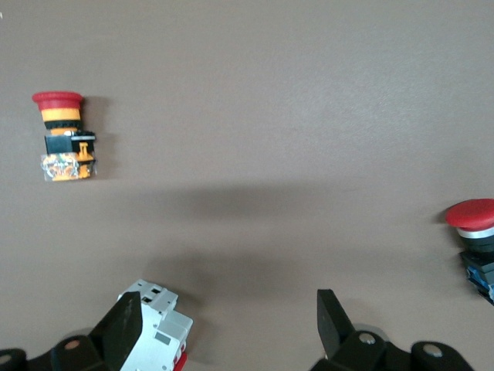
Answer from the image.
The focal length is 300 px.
Query: To aim at the red-capped button seen at 472,214, where should the TCP go, across and up or down (meters)? Use signs: + is right and down.
Result: [+0.18, -0.03]
Query: How far does the hand need to go straight ahead to be even with the red-capped button seen at 472,214 (meters)?
Result: 0.06
